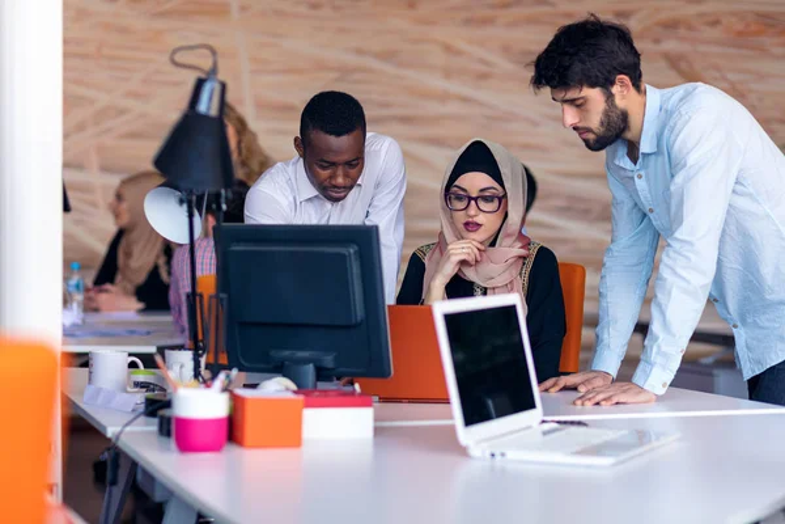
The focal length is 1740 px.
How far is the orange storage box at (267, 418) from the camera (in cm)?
254.1
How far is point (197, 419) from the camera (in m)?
2.495
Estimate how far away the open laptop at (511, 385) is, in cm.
256.6
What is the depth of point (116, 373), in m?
2.998
